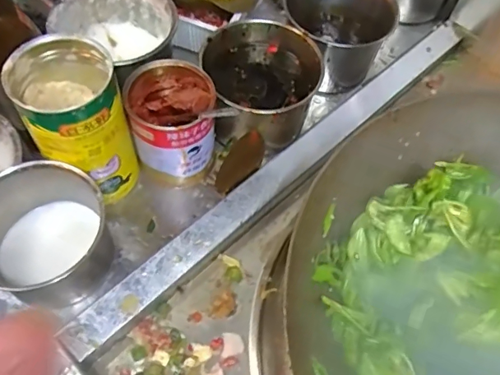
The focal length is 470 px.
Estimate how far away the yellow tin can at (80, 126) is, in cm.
52.6
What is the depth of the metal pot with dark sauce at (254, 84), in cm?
62.8
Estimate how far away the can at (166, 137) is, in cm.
58.0
